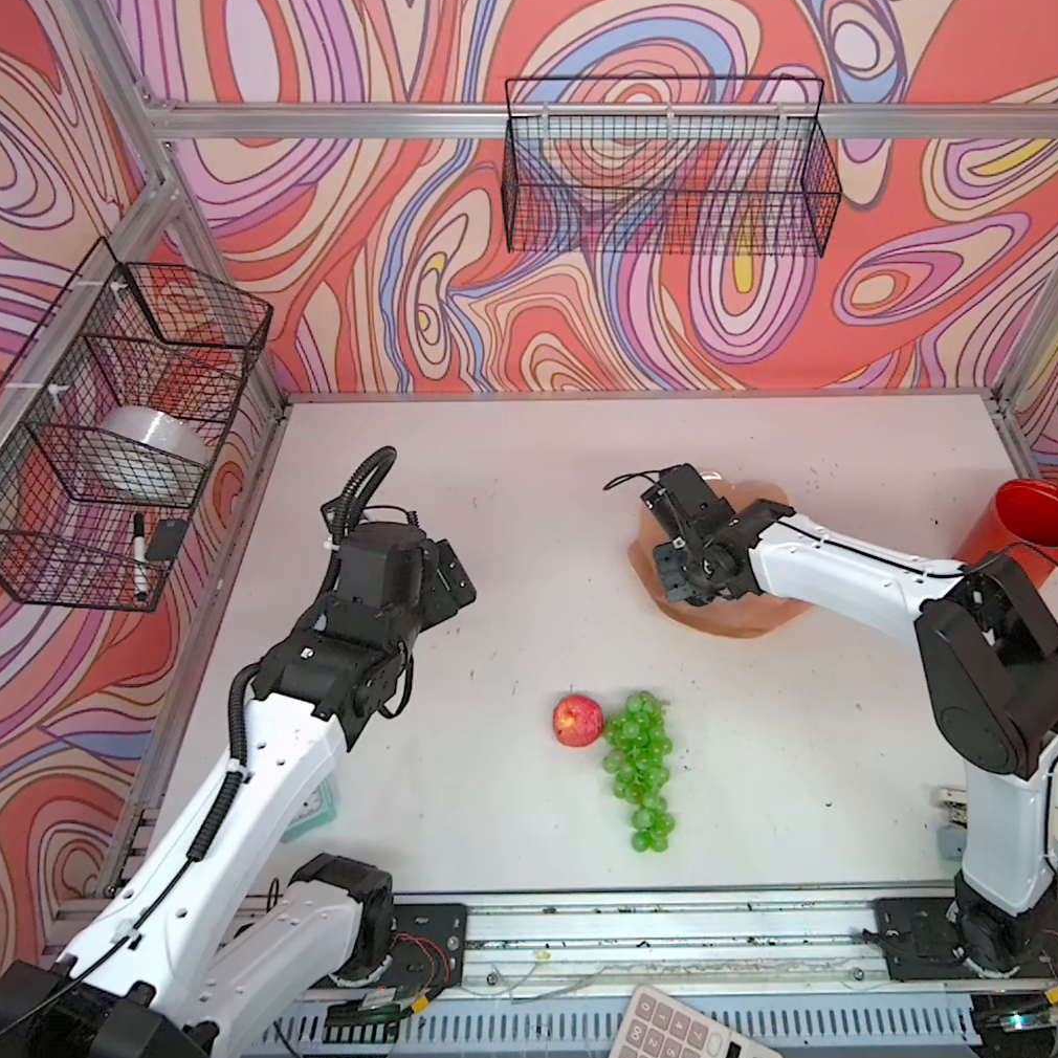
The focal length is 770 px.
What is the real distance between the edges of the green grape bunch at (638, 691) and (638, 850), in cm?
15.9
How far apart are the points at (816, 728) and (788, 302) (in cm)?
61.4
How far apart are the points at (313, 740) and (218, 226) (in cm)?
80.3
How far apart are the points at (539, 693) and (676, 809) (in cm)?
20.4
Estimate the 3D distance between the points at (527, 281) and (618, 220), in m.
0.162
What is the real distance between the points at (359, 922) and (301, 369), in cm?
84.9
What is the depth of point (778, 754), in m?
0.877
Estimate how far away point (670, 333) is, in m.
1.198
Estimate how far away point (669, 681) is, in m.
0.931
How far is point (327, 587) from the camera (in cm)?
61.2
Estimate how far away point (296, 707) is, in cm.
51.8
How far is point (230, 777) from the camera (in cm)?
47.3
